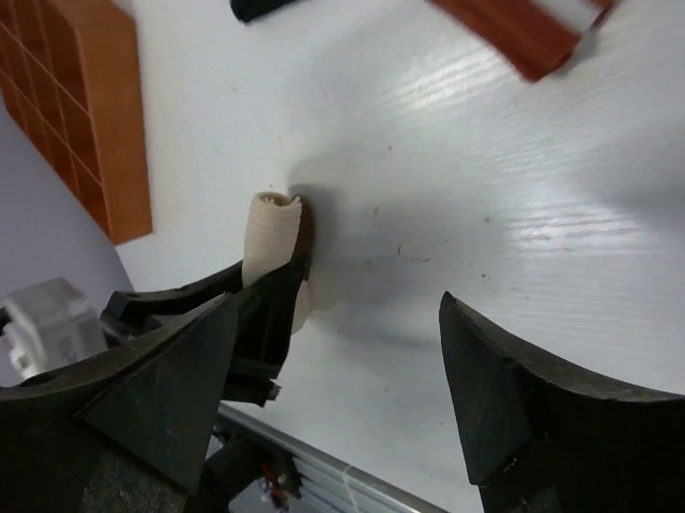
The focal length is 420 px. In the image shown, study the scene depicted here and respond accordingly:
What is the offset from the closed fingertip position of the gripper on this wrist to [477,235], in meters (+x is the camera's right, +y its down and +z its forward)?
(0.070, -0.028, 0.066)

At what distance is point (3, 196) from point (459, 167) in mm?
717

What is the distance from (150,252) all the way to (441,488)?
0.478 metres

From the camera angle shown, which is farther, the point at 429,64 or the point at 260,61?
the point at 260,61

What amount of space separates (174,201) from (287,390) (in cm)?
24.0

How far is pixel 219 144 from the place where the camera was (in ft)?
1.157

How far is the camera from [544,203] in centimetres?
18.6

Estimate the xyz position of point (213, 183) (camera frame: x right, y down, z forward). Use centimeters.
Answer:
(-12.6, -6.5, 38.5)

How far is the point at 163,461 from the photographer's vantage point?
9.3cm

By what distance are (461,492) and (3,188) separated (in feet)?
2.427

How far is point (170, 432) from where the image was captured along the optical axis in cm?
9.6

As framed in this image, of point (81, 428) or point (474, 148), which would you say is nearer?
point (81, 428)

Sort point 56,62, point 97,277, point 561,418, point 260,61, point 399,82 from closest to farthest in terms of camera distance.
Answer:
point 561,418
point 399,82
point 260,61
point 56,62
point 97,277

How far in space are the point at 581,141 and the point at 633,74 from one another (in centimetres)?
2.8

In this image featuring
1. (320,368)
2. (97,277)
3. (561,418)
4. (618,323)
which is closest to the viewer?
(561,418)

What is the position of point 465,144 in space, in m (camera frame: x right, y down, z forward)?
(0.055, -0.053, 0.201)

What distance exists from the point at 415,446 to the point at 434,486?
0.125 feet

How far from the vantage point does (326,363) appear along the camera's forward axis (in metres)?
0.369

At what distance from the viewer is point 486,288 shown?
0.224 m

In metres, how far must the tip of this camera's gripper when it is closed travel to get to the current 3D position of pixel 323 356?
0.230

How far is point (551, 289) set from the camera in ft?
0.651

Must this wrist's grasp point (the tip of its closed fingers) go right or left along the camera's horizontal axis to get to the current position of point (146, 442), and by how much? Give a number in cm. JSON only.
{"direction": "left", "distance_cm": 3.7}

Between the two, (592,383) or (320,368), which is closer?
(592,383)

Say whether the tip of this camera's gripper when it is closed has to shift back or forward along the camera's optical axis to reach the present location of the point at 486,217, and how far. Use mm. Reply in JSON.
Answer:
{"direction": "forward", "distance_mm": 59}

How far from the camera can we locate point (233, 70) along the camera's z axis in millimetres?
302

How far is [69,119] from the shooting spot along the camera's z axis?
0.460m

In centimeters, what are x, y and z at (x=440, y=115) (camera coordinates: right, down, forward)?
(4.4, -6.8, 20.4)
